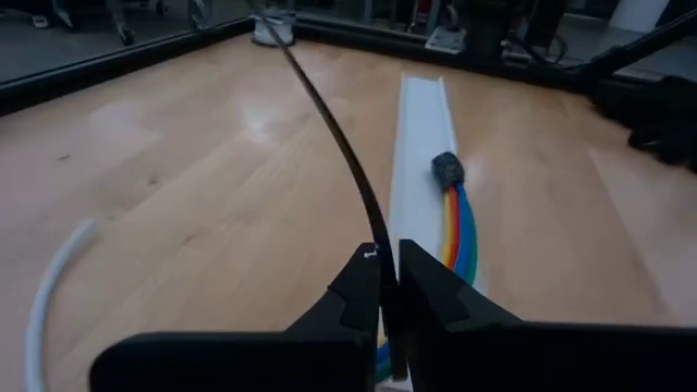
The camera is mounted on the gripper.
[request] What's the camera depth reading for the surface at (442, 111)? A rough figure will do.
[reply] 376 mm
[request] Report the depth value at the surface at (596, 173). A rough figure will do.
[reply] 304 mm
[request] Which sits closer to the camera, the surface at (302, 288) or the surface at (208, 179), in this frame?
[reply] The surface at (302, 288)
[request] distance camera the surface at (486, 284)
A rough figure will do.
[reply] 190 mm
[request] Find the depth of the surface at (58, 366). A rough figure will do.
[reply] 134 mm
